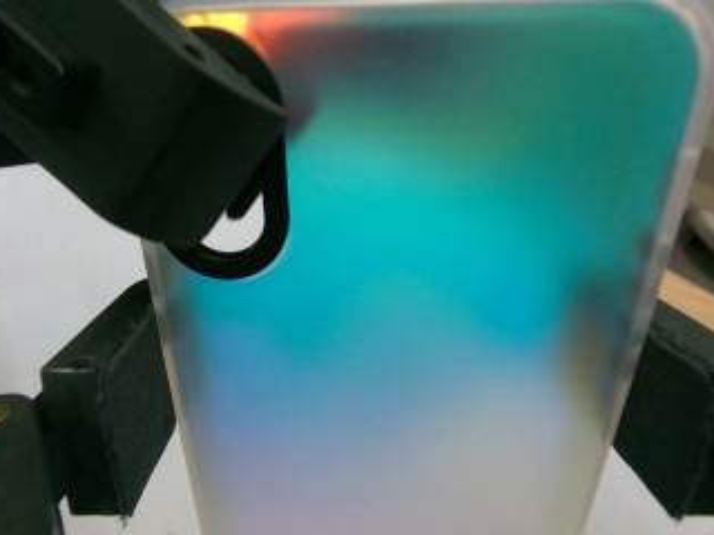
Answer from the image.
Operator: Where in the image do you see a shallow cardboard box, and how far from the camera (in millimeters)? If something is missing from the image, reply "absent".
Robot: absent
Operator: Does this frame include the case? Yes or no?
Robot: Yes.
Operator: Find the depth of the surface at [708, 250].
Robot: The camera is 1761mm from the surface at [708, 250].
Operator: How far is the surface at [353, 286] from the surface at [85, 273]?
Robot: It comes to 285mm.
